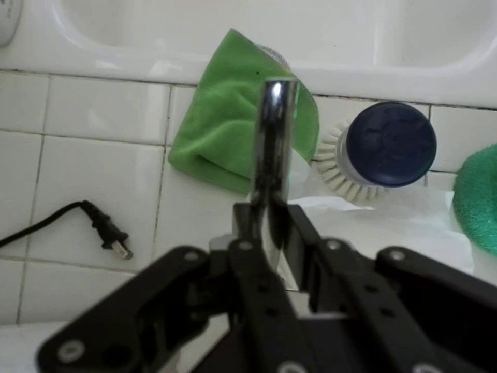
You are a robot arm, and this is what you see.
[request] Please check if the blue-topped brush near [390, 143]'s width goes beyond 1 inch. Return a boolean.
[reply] true
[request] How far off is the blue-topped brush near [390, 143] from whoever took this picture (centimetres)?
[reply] 25.1 centimetres
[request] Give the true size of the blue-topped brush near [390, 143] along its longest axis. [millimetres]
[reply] 91 millimetres
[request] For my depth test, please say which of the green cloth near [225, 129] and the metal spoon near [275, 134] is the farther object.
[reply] the green cloth
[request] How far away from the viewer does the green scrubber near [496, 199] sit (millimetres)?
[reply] 281 millimetres
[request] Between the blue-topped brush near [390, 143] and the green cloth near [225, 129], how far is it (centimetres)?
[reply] 12.3 centimetres
